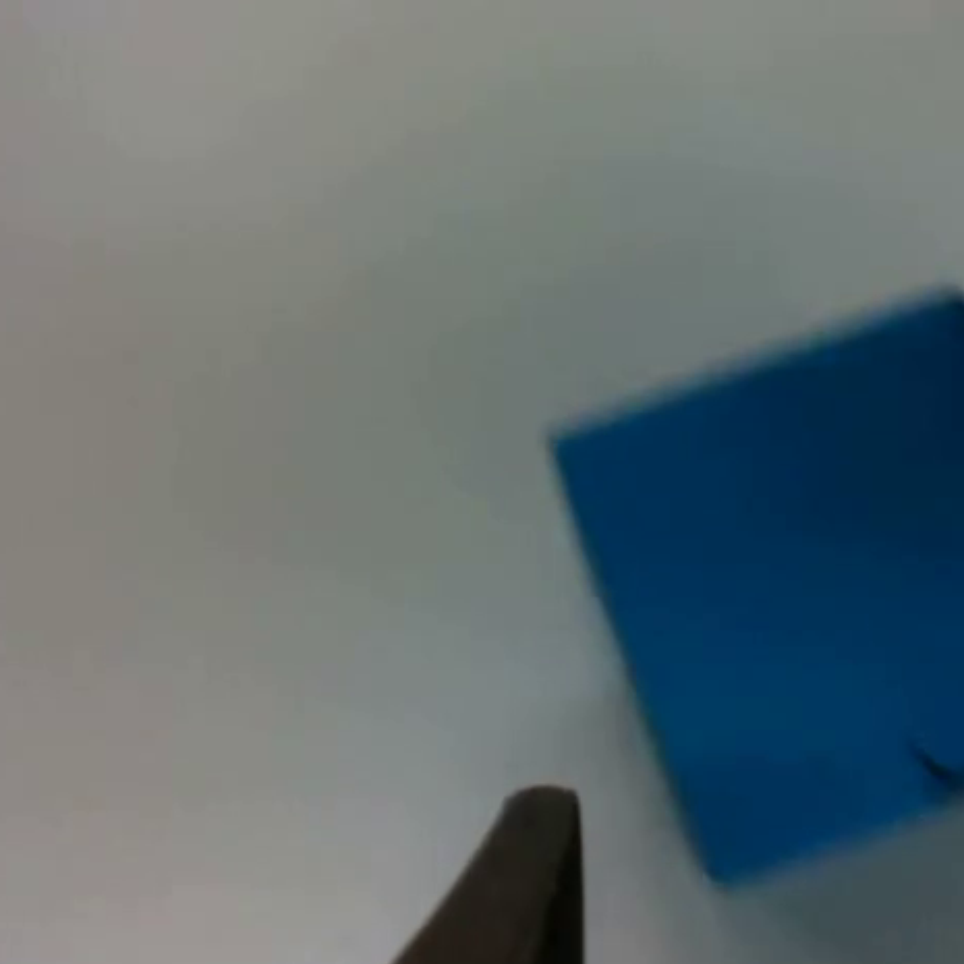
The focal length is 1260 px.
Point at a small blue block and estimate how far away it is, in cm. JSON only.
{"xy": [846, 581], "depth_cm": 12.7}
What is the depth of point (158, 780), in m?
0.174
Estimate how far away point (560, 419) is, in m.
0.185
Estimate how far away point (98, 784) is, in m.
0.173
